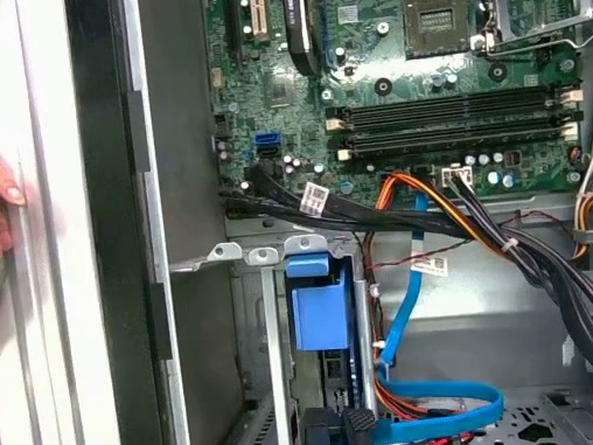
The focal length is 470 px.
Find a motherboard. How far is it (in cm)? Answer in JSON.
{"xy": [357, 74], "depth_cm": 31.7}
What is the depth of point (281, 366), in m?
0.197
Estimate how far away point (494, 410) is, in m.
0.182
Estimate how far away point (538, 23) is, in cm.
29.8
